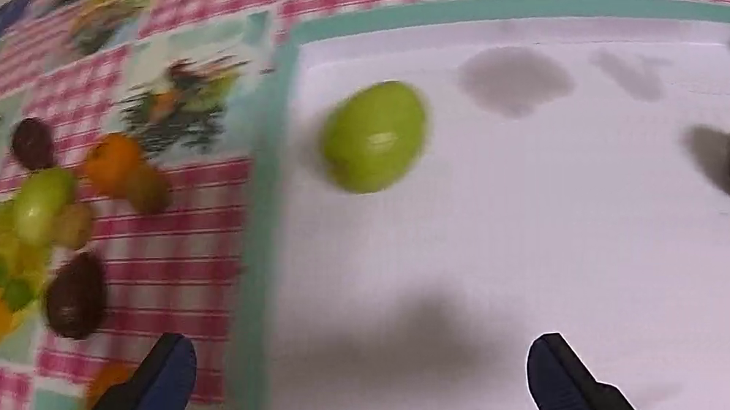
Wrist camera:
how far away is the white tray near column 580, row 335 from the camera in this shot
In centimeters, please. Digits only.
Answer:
15
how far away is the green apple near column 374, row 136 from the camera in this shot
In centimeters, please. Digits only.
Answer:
17
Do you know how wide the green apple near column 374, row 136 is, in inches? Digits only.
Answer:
2
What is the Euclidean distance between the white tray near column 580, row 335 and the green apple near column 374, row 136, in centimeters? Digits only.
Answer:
11
